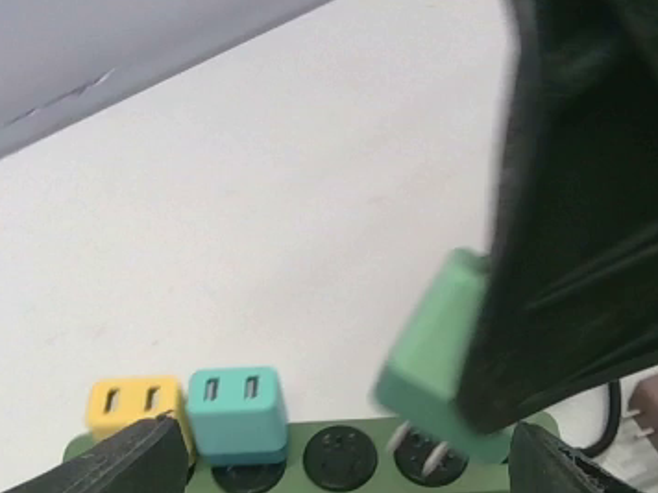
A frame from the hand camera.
**If you flipped this picture across its horizontal axis, on which side of the teal charger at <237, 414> would the yellow plug at <119, 401> be: right or left?**
Left.

**A person stands across from the camera looking straight at it. To that person, is the teal plug at <422, 372> on the left or right side of the yellow plug at <119, 401>?**
Left.

**If the rule is 'grab the yellow plug at <119, 401> unless it is farther from the camera than the teal plug at <422, 372>', should the yellow plug at <119, 401> be grabbed?**
No.

**To set a block down between the teal plug at <422, 372> and the teal charger in the image, which side of the teal plug at <422, 372> should it go on, left or right?**
Left.

**With focus locked on the teal charger, does the teal plug at <422, 372> sit behind the focus or in front of the focus?**
In front of the focus.

